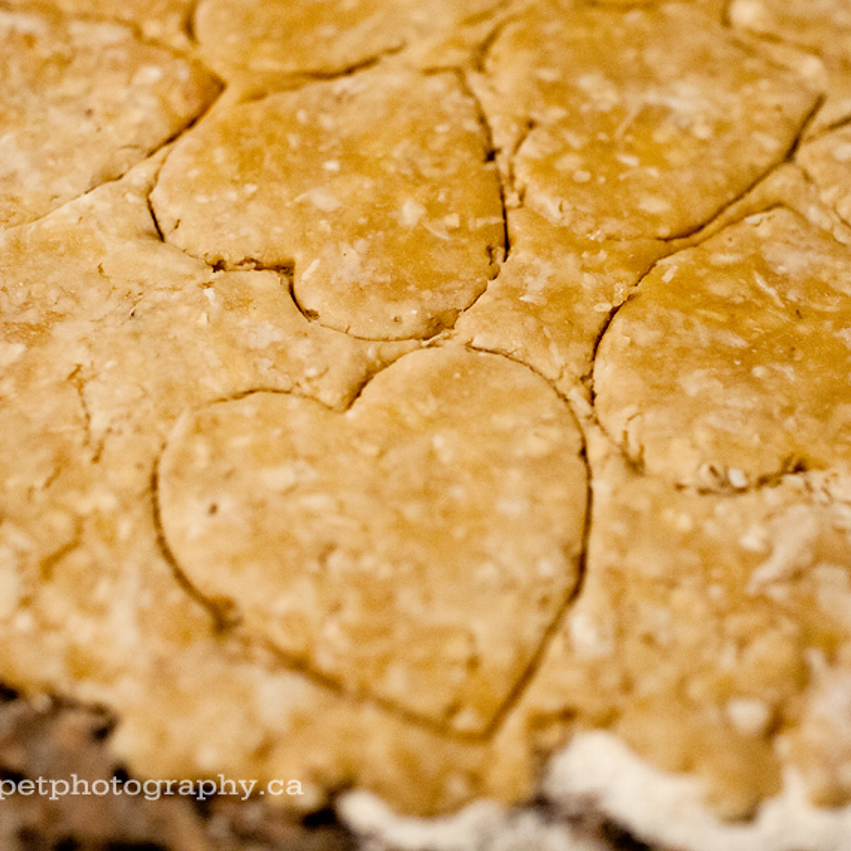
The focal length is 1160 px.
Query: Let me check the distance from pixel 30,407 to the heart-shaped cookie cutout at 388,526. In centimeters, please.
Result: Roughly 6.3 centimetres in a straight line.
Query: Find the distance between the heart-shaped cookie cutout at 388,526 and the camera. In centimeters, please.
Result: Its depth is about 18.1 centimetres.
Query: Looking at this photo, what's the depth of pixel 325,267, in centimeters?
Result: 20.7 centimetres or so.
